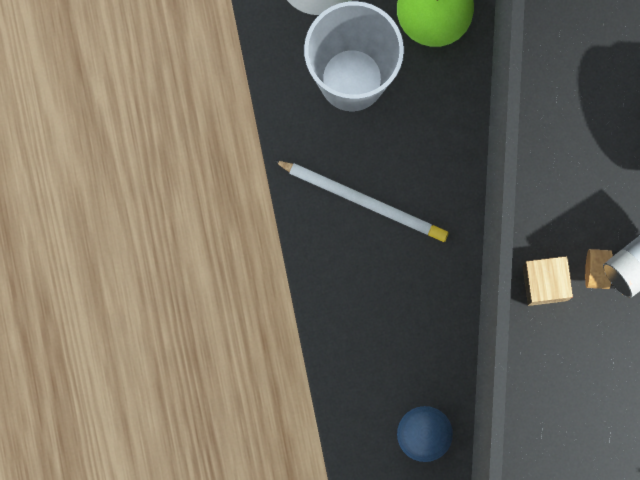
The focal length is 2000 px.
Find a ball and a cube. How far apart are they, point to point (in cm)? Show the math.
Ball: at (424, 434), depth ≈ 152.0 cm
Cube: at (547, 281), depth ≈ 154.3 cm
Gap in the image plane ≈ 15.1 cm
Depth gap = 154.3 − 152.0 = 2.3 cm
Distance = √(gap in the image plane² + depth gap²) = √(15.1² + 2.3²) = 15.3 cm
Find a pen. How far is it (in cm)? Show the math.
Pixel: (365, 201)
Edge pixels: (274, 160), (446, 237)
Apparent size = √((446 − 274)² + (237 − 160)²) = 188 px
Real size ≈ 14.9 cm
Depth = focal length × real size / apparent size = 2000 × 14.9 / 188 = 158.5 cm
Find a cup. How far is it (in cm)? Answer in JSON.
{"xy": [353, 54], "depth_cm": 159.8}
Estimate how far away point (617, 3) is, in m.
1.604
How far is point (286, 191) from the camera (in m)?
1.588
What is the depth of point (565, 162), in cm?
158.7
